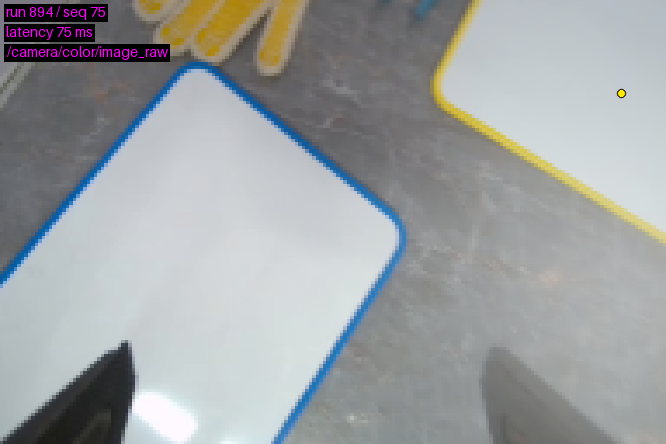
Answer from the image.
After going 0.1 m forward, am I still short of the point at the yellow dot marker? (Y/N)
Y
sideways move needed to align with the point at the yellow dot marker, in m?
0.264 m right
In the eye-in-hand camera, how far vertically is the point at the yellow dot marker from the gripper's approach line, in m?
0.008 m up
